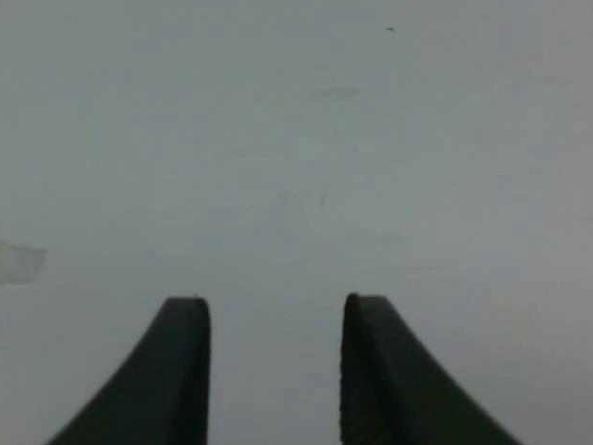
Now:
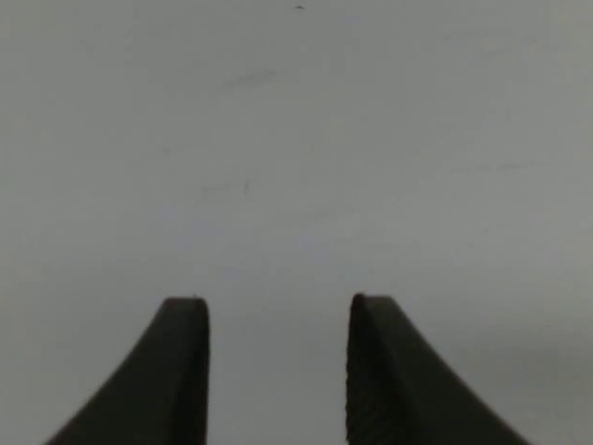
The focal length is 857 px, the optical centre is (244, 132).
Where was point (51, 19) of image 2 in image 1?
[142, 6]
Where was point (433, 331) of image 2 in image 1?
[494, 371]
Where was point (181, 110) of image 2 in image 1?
[262, 115]
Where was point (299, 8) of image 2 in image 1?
[387, 30]
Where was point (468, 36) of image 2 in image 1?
[555, 83]
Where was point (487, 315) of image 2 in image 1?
[549, 363]
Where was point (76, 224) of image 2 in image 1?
[149, 211]
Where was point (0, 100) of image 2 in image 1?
[85, 78]
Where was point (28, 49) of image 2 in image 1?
[116, 33]
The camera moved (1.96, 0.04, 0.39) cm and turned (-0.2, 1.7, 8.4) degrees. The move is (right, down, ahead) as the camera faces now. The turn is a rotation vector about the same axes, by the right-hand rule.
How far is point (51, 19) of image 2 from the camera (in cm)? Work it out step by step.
In image 1: (142, 6)
Lens distortion: small
Corrected for the turn = (142, 6) rotated by (0.2, -1.7, -8.4) degrees = (98, 21)
Parallax in x = 98 − 51 = 47 px
Pixels from centre = 98 − 244 = -146 px
Depth = (focal length × move right − pixels from centre × move ahead) / parallax = (857 × 1.96 − (-146) × 0.39) / 47 = (1679.72 − (-56.94)) / 47 = 1736.66 / 47 = 37.0 cm
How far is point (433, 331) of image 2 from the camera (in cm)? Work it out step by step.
In image 1: (494, 371)
Lens distortion: small
Corrected for the turn = (494, 371) rotated by (0.2, -1.7, -8.4) degrees = (498, 329)
Parallax in x = 498 − 433 = 65 px
Pixels from centre = 498 − 244 = 254 px
Depth = (focal length × move right − pixels from centre × move ahead) / parallax = (857 × 1.96 − 254 × 0.39) / 65 = (1679.72 − 99.06) / 65 = 1580.66 / 65 = 24.3 cm
